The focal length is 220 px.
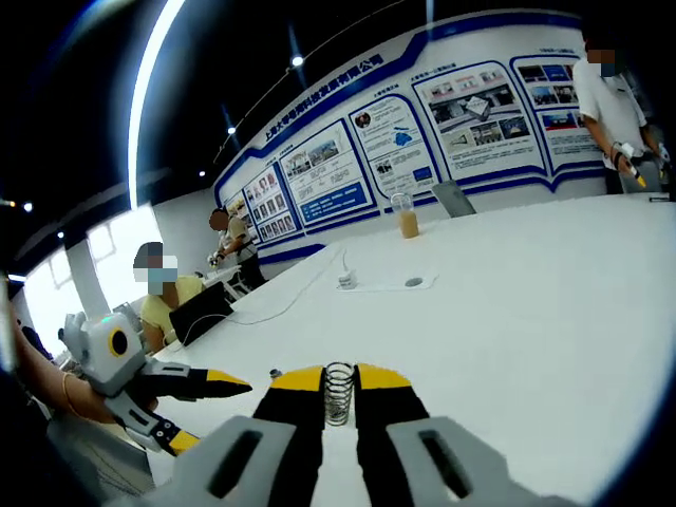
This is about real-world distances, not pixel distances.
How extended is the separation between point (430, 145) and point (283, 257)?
2.844 m

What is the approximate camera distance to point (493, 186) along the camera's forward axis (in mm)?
1569

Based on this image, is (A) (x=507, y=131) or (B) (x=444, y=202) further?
(A) (x=507, y=131)

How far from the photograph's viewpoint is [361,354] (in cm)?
30.4

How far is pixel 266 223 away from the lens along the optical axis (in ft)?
11.759

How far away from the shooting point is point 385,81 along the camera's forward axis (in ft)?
5.372

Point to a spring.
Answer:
(338, 394)

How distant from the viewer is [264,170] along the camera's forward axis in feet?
10.113

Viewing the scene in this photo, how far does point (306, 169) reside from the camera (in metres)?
2.649

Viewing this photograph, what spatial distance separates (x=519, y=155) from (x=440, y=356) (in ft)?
6.681

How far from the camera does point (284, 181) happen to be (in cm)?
294.5

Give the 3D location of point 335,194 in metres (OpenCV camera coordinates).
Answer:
(-0.077, -0.794, 2.582)

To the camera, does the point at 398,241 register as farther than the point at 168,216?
No

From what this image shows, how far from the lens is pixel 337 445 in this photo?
0.547 feet

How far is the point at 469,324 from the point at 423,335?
0.071m

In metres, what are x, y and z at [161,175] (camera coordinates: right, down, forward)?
(-3.562, -1.684, 3.058)

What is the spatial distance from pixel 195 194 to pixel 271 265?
255.7 centimetres
